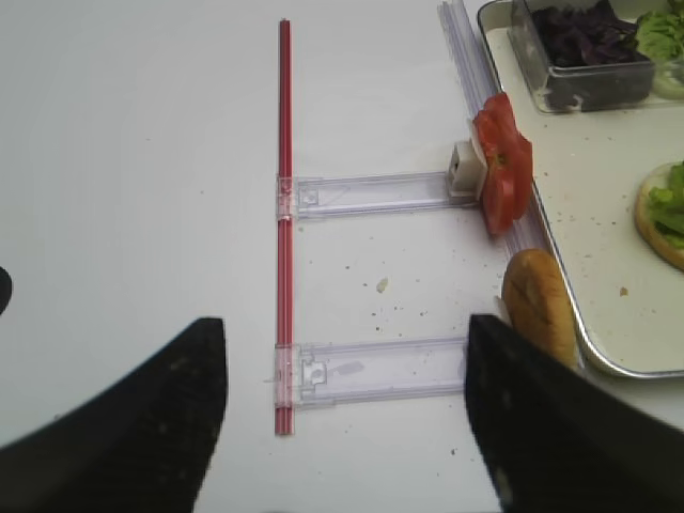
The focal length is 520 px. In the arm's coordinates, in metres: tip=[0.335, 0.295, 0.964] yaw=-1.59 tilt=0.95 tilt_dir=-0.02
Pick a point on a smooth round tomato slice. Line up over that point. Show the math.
Smooth round tomato slice: at (499, 187)
Going straight down, the gripper lands at: (341, 485)
Offset right in the image ≈ 0.106 m
Offset up in the image ≈ 0.172 m
Image right, in the arm's axes = (cos(yaw), sin(yaw)) = (cos(-1.59), sin(-1.59)) = (-0.019, -1.000)
Image up, in the arm's axes = (-sin(yaw), cos(yaw)) = (1.000, -0.019)
Move = offset right * image right + offset up * image up = 0.106 * (-0.019, -1.000) + 0.172 * (1.000, -0.019) = (0.170, -0.109) m
Goal = tip + move = (0.335, 0.295) + (0.170, -0.109) = (0.505, 0.186) m
Length of the move = sqrt(0.170^2 + (-0.109)^2) = 0.202 m
Lined up before the move (within 0.02 m)? 0.202 >= 0.02, so no
